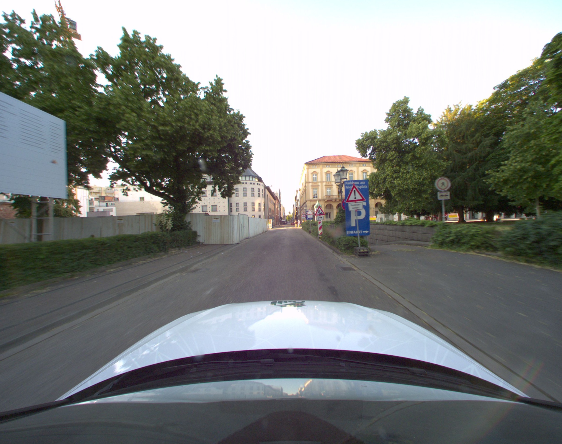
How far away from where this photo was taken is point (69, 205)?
36624 millimetres

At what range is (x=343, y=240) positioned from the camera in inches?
374

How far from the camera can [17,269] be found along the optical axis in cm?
482

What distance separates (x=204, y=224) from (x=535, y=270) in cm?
1498

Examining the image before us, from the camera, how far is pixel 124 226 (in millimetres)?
14329

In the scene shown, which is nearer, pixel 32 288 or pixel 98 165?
pixel 32 288

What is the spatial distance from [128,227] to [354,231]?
47.9 feet

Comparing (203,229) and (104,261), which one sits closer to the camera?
(104,261)

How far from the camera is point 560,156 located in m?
12.0

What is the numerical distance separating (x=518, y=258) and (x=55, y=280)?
509 inches

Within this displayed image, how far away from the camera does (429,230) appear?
1066 cm

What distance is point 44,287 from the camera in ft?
16.7

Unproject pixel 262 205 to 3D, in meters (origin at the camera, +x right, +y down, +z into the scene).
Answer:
(-5.95, -3.89, 54.31)

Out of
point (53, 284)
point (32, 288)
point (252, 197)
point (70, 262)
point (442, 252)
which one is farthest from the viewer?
point (252, 197)

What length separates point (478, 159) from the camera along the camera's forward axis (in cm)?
2473

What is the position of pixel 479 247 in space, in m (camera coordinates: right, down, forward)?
(7.07, 0.96, 7.65)

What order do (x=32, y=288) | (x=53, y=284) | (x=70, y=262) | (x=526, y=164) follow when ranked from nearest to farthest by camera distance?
(x=32, y=288), (x=53, y=284), (x=70, y=262), (x=526, y=164)

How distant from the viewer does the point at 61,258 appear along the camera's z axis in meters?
5.76

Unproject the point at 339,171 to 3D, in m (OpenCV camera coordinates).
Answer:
(2.76, -2.46, 10.68)

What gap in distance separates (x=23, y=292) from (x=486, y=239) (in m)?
13.5

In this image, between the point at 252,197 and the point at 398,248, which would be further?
the point at 252,197

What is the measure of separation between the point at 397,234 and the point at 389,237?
1161 mm

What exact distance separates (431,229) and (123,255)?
13622mm
